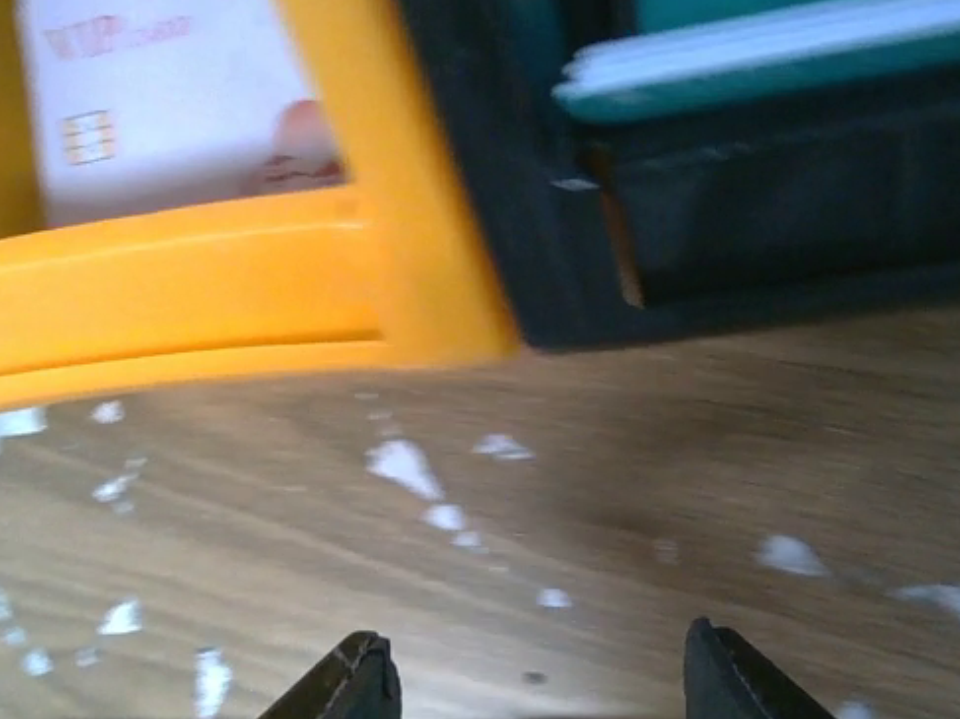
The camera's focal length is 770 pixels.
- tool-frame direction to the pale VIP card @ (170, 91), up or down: up
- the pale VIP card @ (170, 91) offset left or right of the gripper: left by 7.2 cm
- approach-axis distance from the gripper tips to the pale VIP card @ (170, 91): 8.9 cm
